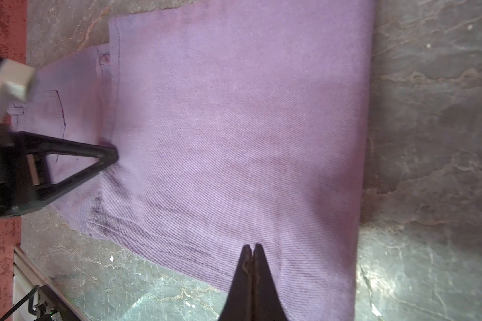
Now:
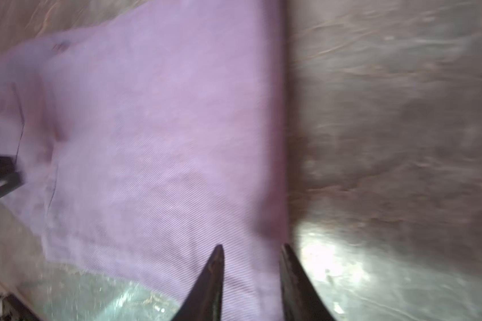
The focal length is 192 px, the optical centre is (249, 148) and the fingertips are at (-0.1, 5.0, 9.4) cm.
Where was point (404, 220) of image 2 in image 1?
[445, 223]
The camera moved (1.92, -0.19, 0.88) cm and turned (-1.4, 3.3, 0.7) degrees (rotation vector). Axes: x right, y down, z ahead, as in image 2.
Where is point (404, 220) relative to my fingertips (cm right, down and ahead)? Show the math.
Same point in image 1: (445, 223)
Lens distortion: small
Without the rotation = (445, 223) rotated by (1.4, -3.3, -0.7) degrees = (423, 212)
Disparity in x = 423 - 404 = 19 px
Pixels from centre = 423 - 249 = 174 px
Depth = (focal length · move right - pixels from centre · move ahead) / disparity = (192 · 1.92 - 174 · 0.88) / 19 = (368.64 - 153.12) / 19 = 215.52 / 19 = 11.3 cm
Right of the camera ≈ 9.1 cm
Down from the camera ≈ 4.0 cm
Offset = (right, down, depth) - fingertips = (9.1, 4.0, 11.3) - (-0.1, 5.0, 9.4) = (9.2, -1.0, 1.9) cm
Between the fingers? no
